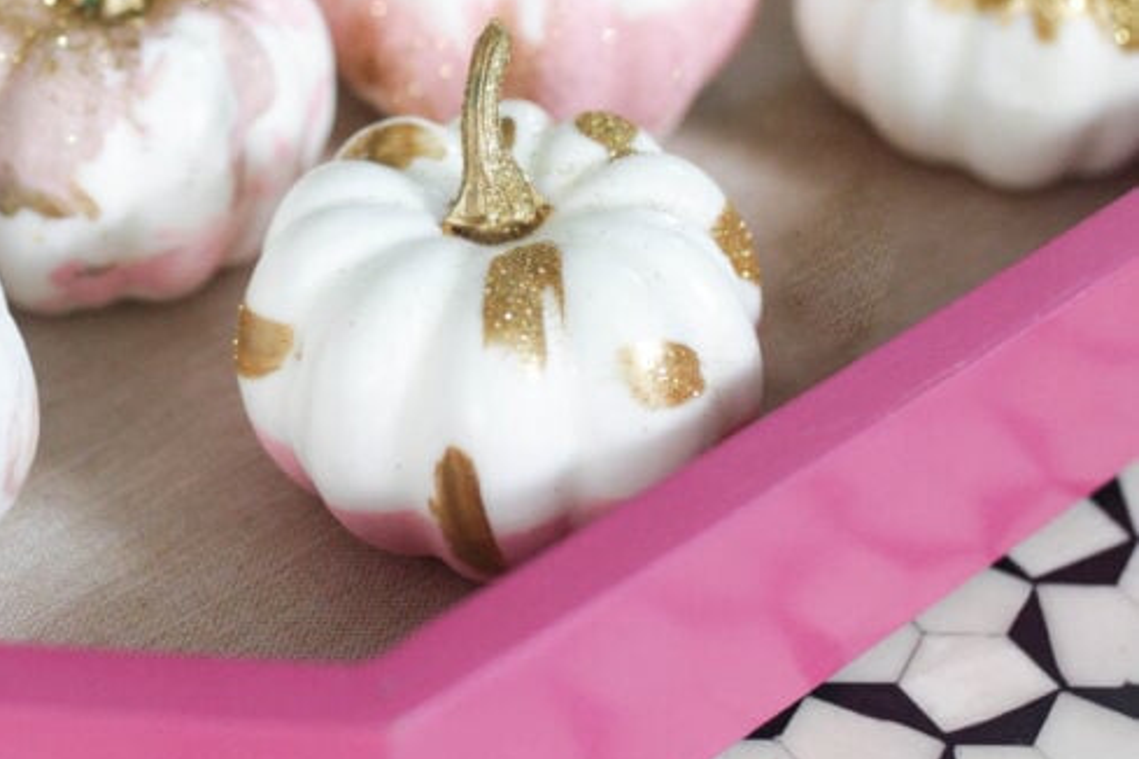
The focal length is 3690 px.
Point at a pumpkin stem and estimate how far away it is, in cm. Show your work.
Location: (490, 157)
Edge pixels: (483, 26), (494, 238)
Size in pixels = √((494 − 483)² + (238 − 26)²) = 212 px
True size ≈ 3.1 cm
Distance = focal length × true size ÷ size in pixels = 3690 × 3.1 ÷ 212 = 54.0 cm
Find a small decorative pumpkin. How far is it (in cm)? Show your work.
Location: (499, 324)
Edge pixels: (245, 401), (751, 250)
Size in pixels = √((751 − 245)² + (401 − 250)²) = 528 px
True size ≈ 7.5 cm
Distance = focal length × true size ÷ size in pixels = 3690 × 7.5 ÷ 528 = 52.4 cm
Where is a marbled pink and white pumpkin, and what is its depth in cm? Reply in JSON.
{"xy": [98, 91], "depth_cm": 56.7}
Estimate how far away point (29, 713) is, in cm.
45.7
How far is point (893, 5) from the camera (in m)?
0.61
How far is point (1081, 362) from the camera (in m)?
0.53
